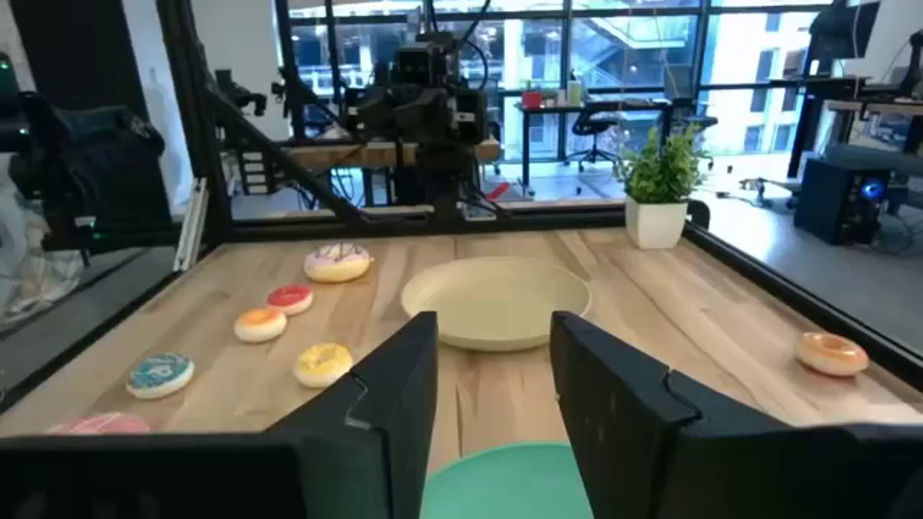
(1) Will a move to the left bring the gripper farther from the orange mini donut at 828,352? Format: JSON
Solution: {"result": true}
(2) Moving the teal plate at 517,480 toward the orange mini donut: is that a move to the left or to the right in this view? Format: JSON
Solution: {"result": "right"}
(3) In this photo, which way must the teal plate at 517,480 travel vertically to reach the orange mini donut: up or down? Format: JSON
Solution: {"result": "up"}
